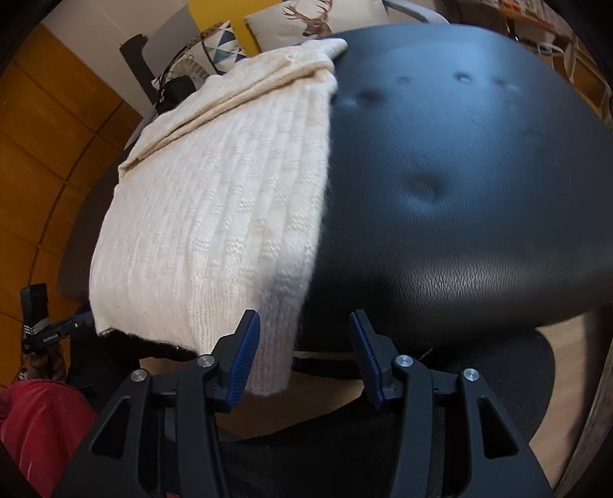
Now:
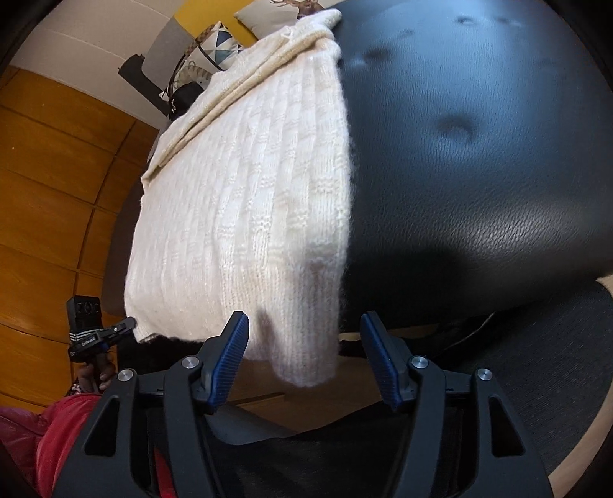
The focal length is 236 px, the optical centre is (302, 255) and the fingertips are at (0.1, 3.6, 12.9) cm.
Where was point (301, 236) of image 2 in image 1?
[271, 265]
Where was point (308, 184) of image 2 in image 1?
[284, 219]
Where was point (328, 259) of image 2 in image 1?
[292, 289]
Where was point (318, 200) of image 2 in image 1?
[290, 235]
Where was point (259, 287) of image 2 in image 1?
[226, 302]
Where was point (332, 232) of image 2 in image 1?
[299, 266]
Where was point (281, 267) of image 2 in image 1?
[249, 288]
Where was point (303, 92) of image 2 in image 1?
[293, 122]
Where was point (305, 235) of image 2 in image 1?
[275, 265]
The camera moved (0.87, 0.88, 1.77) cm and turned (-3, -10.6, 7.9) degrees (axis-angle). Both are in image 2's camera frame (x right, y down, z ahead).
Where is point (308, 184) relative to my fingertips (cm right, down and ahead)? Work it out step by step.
Match in image 1: (284, 219)
Lens distortion: small
Corrected for the turn = (284, 219) rotated by (3, 10.6, -7.9) degrees = (322, 206)
Disparity in y = 206 - 184 = 22 px
Pixels from centre = 206 - 255 = -49 px
Depth = (focal length · move down - pixels from centre · move ahead) / disparity = (236 · 0.88 - (-49) · 1.77) / 22 = (207.68 - (-86.73)) / 22 = 294.41 / 22 = 13.4 cm
Right of the camera ≈ 0.4 cm
Down from the camera ≈ -4.2 cm
From the fingertips = (right, down, depth) - fingertips = (0.4, -4.2, 13.4) - (0.1, 3.6, 12.9) = (0.3, -7.8, 0.5) cm
Is that point where the fingertips would close? no
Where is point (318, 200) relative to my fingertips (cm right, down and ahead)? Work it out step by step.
Match in image 1: (290, 235)
Lens distortion: small
Corrected for the turn = (290, 235) rotated by (3, 10.6, -7.9) degrees = (330, 221)
Disparity in y = 221 - 200 = 21 px
Pixels from centre = 221 - 255 = -34 px
Depth = (focal length · move down - pixels from centre · move ahead) / disparity = (236 · 0.88 - (-34) · 1.77) / 21 = (207.68 - (-60.18)) / 21 = 267.86 / 21 = 12.8 cm
Right of the camera = (x - centre x) · depth / focal length = (318 - 302) · 12.8 / 236 = 0.9 cm
Down from the camera = (y - centre y) · depth / focal length = (200 - 255) · 12.8 / 236 = -3.0 cm
From the fingertips = (right, down, depth) - fingertips = (0.9, -3.0, 12.8) - (0.1, 3.6, 12.9) = (0.8, -6.6, -0.1) cm
Is that point where the fingertips would close? no
